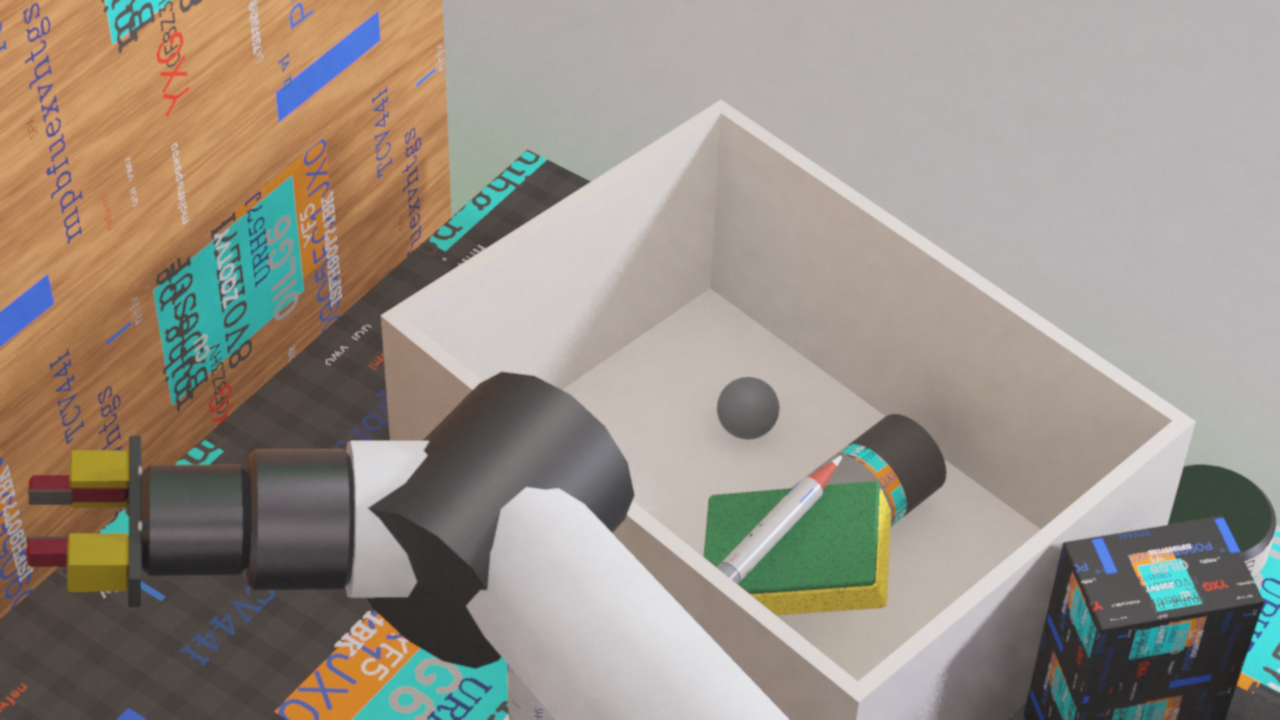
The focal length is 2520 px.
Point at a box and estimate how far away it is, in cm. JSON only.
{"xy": [1146, 626], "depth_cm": 141.2}
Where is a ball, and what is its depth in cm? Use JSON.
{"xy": [748, 408], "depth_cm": 169.0}
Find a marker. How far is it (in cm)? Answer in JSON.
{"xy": [776, 523], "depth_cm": 151.8}
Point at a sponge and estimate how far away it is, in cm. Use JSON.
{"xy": [812, 550], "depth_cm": 152.8}
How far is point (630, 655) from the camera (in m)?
1.13
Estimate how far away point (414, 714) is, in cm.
156.2
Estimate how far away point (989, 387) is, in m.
1.63
